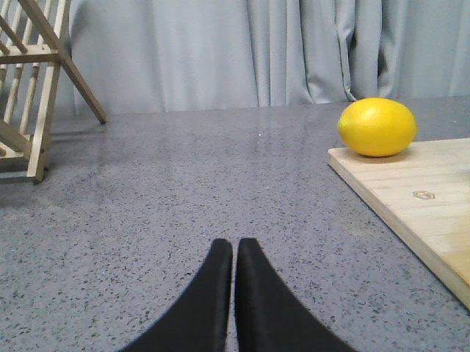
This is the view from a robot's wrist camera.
| the wooden rack z-depth | 50.0 centimeters |
| estimated depth of the lemon | 37.1 centimeters |
| the lemon - width | 8.2 centimeters |
| the wooden rack at x=34, y=88 / the lemon at x=377, y=127 distance | 44.4 centimeters |
